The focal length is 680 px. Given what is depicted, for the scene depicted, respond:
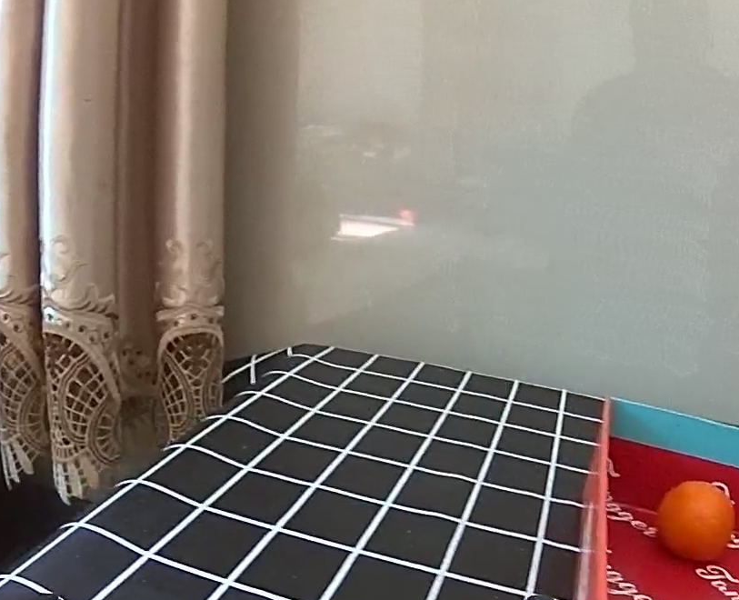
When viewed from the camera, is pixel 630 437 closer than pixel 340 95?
Yes

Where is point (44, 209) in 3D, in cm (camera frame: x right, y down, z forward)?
(-25.6, -8.2, 50.0)

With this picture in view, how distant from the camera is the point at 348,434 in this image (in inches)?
15.93

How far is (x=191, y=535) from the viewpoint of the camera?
279mm

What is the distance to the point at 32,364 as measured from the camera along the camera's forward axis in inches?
20.96

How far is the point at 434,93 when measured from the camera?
1.878 ft

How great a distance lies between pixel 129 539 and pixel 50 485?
344 mm

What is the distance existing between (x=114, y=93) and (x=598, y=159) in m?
0.397

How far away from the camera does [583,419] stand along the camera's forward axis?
0.473m

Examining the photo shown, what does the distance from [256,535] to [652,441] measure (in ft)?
0.686

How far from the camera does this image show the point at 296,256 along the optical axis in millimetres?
635

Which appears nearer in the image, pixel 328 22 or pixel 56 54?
pixel 56 54

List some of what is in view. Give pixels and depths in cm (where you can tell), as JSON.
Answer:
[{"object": "box", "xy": [595, 528]}, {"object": "black checked cloth", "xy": [295, 501], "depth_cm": 31.9}]

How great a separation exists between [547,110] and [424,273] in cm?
18.1

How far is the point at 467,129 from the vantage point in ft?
1.868

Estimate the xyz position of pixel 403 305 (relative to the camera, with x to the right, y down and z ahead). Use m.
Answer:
(0.030, 0.004, 0.611)

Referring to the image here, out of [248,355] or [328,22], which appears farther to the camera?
[248,355]

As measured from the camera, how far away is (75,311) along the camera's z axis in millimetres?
513
